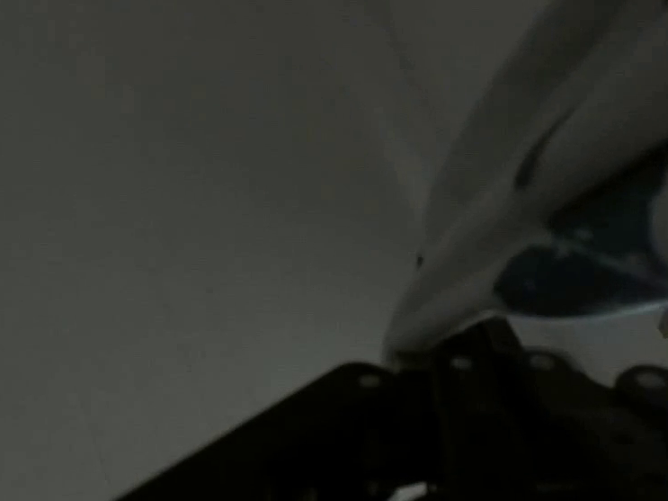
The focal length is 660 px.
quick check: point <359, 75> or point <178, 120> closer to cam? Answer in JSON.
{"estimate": "point <178, 120>"}
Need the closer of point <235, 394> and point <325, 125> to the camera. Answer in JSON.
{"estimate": "point <235, 394>"}
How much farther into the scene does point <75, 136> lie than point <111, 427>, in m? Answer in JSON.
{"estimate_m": 0.19}
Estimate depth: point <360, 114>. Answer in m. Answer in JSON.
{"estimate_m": 1.47}
